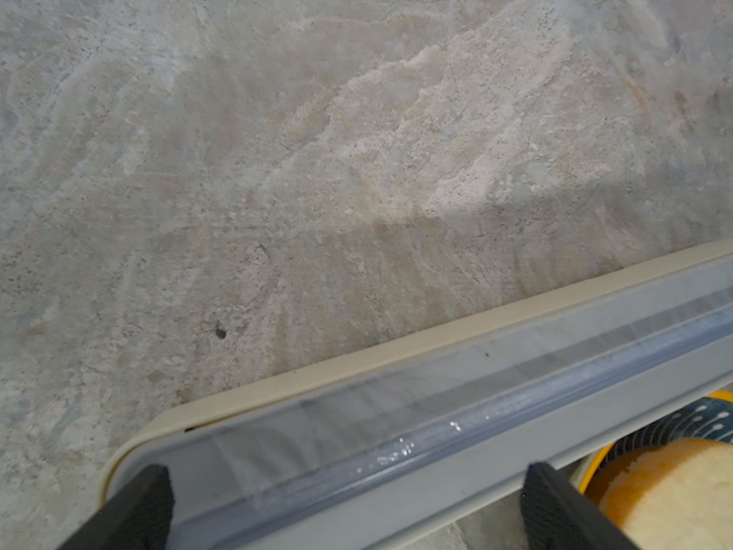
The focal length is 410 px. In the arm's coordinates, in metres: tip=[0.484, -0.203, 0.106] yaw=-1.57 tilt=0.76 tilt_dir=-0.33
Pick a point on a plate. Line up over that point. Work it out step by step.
Plate: at (722, 416)
Where the gripper would land: (324, 452)
Error right in the image: about 0.221 m
Error up in the image: about -0.005 m (as if seen from straight overhead; perspective puts the point's pixel above the landing spot)
Image right, in the arm's axes = (cos(yaw), sin(yaw)) = (cos(-1.57), sin(-1.57)) = (0.001, -1.000)
Image up, in the arm's axes = (-sin(yaw), cos(yaw)) = (1.000, 0.001)
Move = error right * image right + error up * image up = 0.221 * (0.001, -1.000) + (-0.005) * (1.000, 0.001) = (-0.005, -0.221) m
Goal = tip + move = (0.484, -0.203) + (-0.005, -0.221) = (0.479, -0.424) m
Distance to move = sqrt((-0.005)^2 + (-0.221)^2) = 0.221 m
Lined up to begin with (within 0.02 m)? 0.221 >= 0.02, so no
